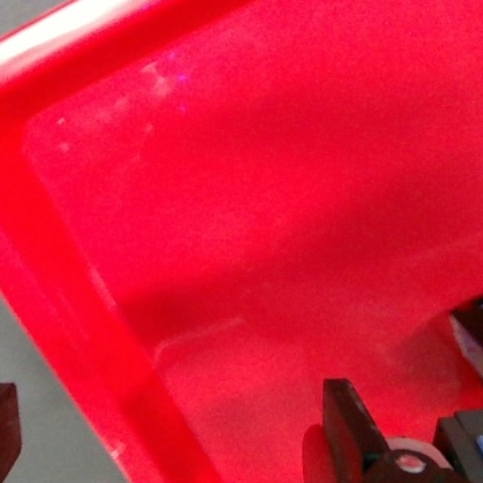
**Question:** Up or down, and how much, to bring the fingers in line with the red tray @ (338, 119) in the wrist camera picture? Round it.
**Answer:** Up: 10 cm

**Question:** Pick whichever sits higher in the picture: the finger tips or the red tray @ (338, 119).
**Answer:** The red tray @ (338, 119)

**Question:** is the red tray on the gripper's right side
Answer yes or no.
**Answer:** Yes

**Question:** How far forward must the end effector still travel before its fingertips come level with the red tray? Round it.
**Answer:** 4 cm

